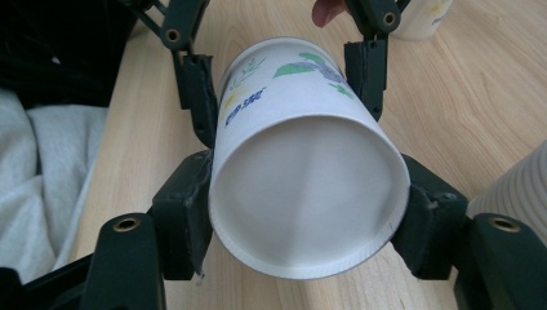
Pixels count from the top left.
Input: Is point [360, 251] at less than 200 mm from the camera? True or false?
Output: true
Input: Which is the more faraway one, point [278, 292] or point [370, 169]?
Output: point [278, 292]
Input: Find the distance between point [249, 150] and the camera. Report lengths in mm. Just the number.
Output: 68
Input: From the camera's point of view, is point [431, 255] more than 100 mm away? True or false?
Output: false
